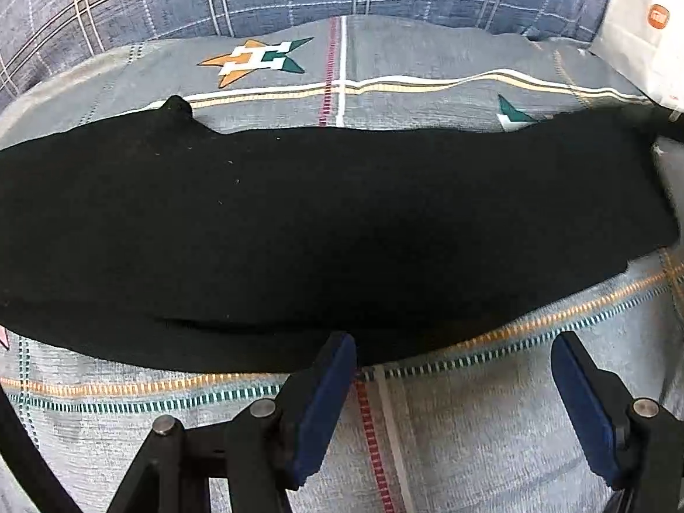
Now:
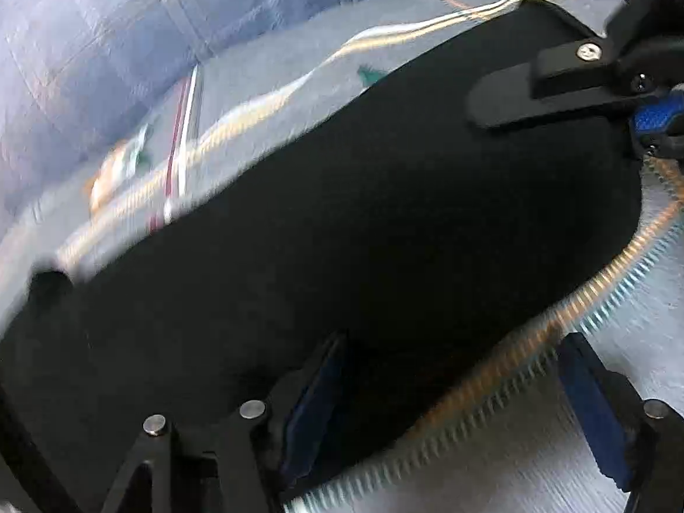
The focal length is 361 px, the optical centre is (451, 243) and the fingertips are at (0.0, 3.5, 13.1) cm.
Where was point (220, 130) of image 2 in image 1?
[381, 84]
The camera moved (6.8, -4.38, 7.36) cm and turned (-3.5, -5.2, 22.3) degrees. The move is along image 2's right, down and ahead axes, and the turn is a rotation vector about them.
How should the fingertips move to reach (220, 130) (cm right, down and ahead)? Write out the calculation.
Match in image 1: (381, 84)
Lens distortion: too large to triangulate
Depth ~ 18.4 cm
Right of the camera ~ -14.4 cm
Down from the camera ~ -7.1 cm
Offset = (right, down, depth) - fingertips = (-14.4, -7.1, 18.4) - (0.0, 3.5, 13.1) = (-14.4, -10.6, 5.3) cm
Is that point where the fingertips would close? no
